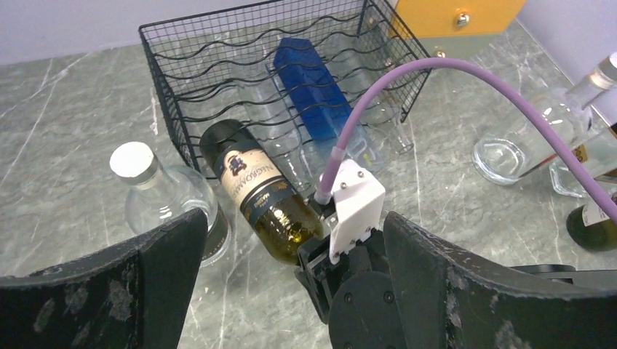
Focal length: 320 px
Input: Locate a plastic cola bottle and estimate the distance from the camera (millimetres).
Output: Not in this picture
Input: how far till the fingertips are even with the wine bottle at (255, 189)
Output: 146 mm
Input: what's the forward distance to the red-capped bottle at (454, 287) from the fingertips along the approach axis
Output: Not in frame
